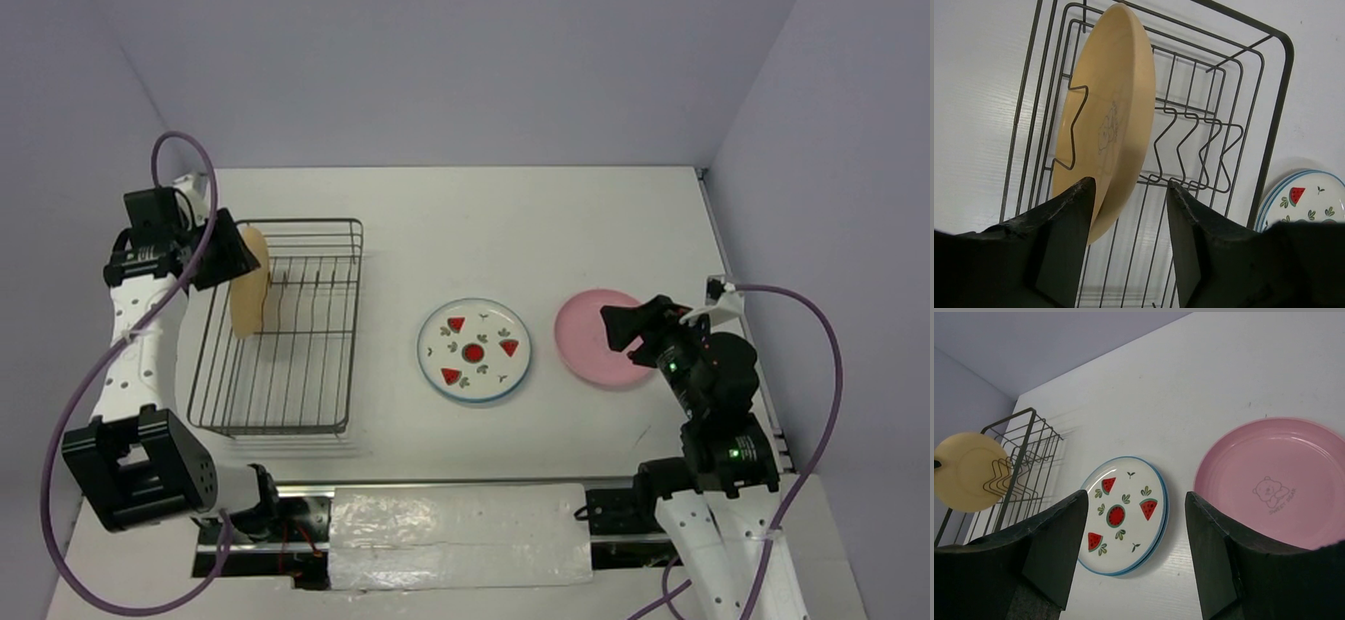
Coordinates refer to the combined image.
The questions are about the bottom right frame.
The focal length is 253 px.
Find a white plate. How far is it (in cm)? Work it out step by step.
Position in the image: (1122, 516)
Opposite edges: (1121, 573), (1125, 457)
Span in pixels = sqrt((1125 - 1121)^2 + (573 - 457)^2) = 116 px
Real span: about 20.7 cm
Depth = focal length * real span / span in pixels = 253 * 20.7 / 116 = 45.1 cm
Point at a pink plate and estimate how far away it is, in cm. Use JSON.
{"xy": [1274, 482], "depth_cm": 33.3}
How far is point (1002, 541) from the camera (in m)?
0.07
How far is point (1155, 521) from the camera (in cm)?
39.8
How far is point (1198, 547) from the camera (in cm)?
11.1
